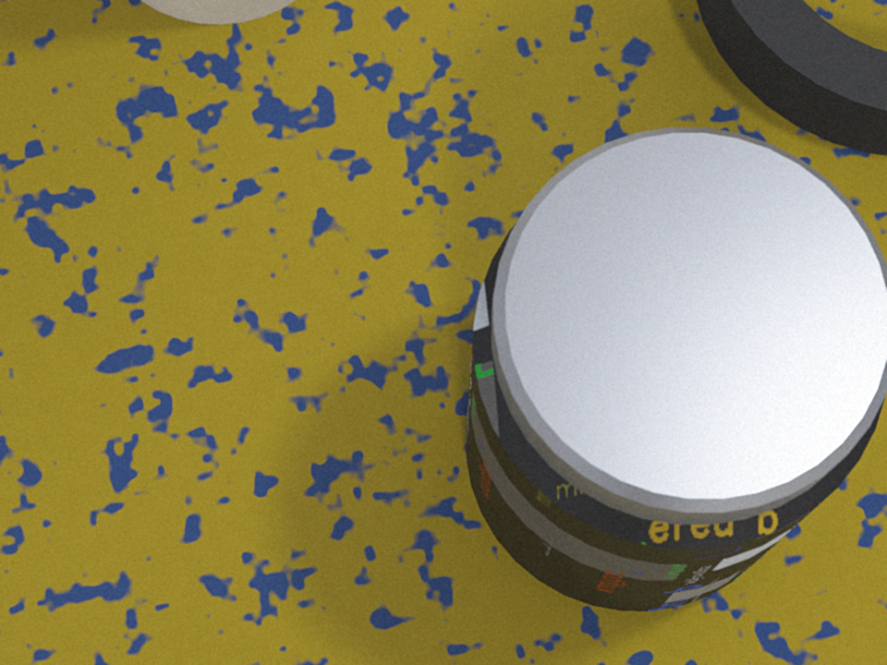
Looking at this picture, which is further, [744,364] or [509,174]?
[509,174]

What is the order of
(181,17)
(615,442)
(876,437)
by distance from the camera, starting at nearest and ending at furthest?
(615,442), (876,437), (181,17)

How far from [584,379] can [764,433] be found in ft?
0.103

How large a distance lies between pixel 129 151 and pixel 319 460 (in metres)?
0.091

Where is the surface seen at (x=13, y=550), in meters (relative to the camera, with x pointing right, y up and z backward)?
(-0.097, -0.049, -0.387)

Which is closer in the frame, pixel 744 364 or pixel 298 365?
pixel 744 364

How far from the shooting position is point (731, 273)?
29.4 cm

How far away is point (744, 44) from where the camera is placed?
1.338ft

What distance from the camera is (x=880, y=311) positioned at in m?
0.292

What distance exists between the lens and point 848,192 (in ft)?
1.357

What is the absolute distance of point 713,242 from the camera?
296 mm

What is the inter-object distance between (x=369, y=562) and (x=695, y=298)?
4.95 inches

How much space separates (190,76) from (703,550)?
191mm

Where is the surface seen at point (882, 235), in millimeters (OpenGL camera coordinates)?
(106, 23, -410)

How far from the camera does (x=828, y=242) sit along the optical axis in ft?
0.971

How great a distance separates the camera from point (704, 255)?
0.295m

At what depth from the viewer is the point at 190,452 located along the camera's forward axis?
1.293 ft
